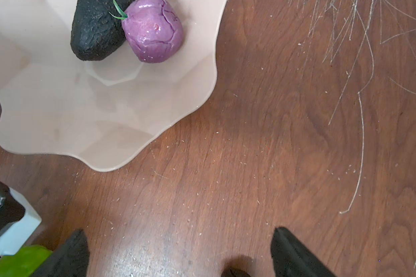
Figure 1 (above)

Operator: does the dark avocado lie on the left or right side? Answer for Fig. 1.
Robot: left
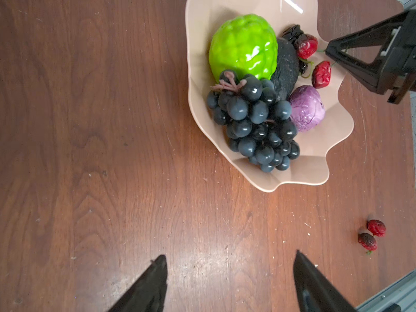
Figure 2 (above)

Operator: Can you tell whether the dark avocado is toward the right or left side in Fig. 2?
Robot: right
